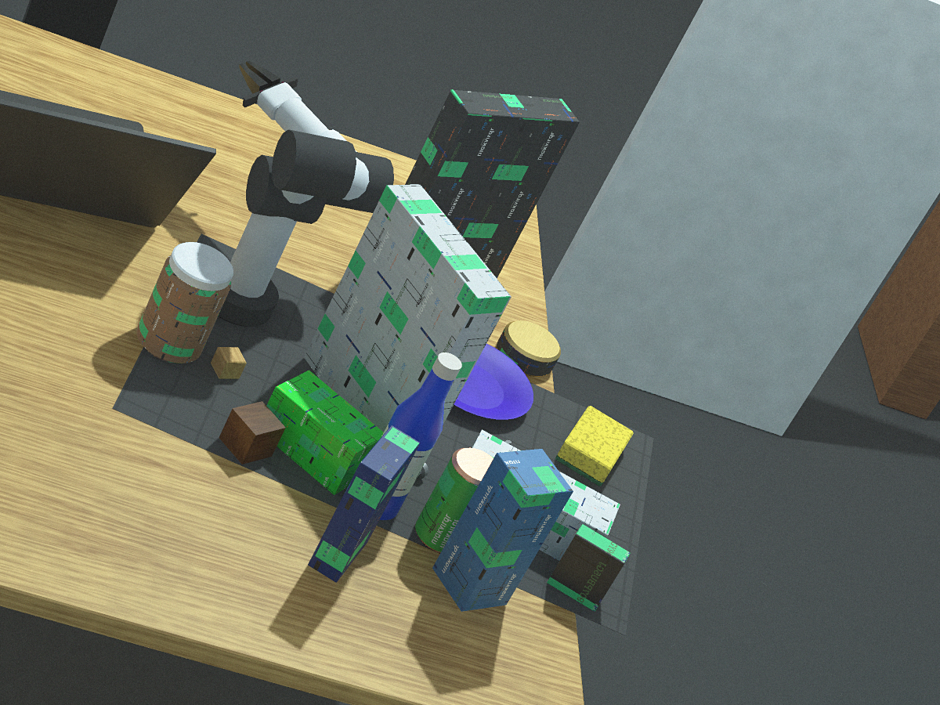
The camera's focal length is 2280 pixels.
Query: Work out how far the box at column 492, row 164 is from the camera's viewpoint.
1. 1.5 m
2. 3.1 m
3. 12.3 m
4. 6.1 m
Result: 2. 3.1 m
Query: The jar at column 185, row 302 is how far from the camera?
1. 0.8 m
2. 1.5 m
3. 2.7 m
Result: 3. 2.7 m
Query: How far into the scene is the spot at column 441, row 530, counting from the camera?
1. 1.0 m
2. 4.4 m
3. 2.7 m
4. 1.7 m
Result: 3. 2.7 m
